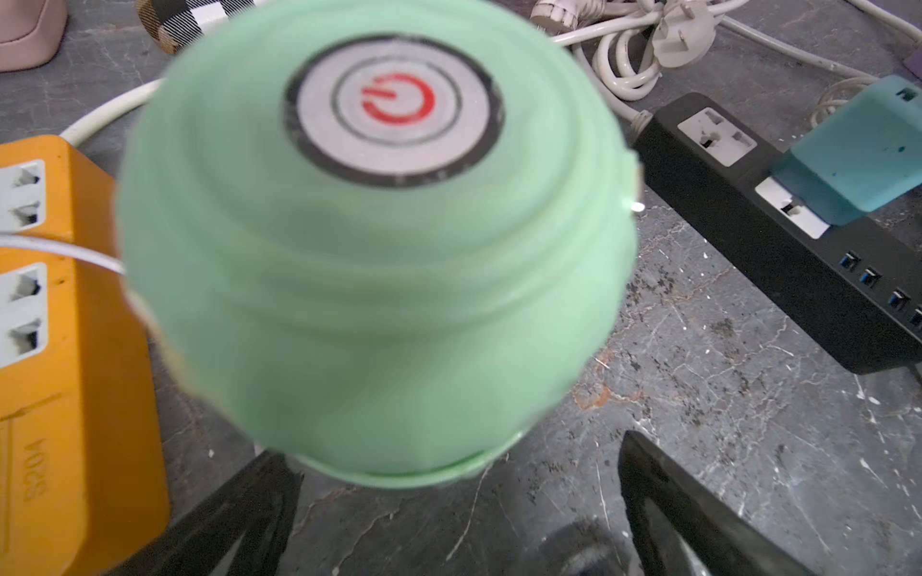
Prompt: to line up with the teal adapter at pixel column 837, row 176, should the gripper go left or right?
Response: Right.

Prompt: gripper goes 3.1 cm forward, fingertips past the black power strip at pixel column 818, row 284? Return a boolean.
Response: False

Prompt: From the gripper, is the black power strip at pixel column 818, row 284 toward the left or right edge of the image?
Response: Right.

